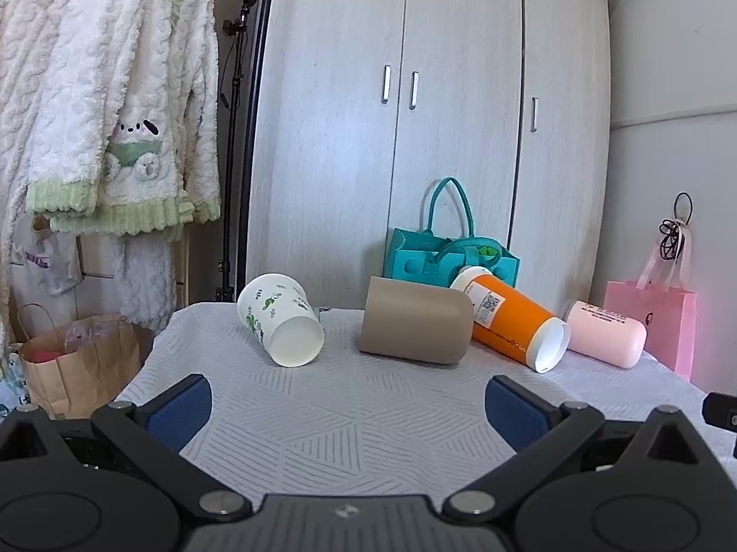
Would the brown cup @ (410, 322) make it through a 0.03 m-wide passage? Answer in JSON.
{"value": false}

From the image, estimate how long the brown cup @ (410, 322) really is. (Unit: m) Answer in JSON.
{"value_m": 0.102}

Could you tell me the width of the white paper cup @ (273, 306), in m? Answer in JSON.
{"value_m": 0.056}

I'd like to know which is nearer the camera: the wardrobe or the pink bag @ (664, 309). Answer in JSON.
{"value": "pink bag"}

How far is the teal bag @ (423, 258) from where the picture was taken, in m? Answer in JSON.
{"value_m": 0.866}

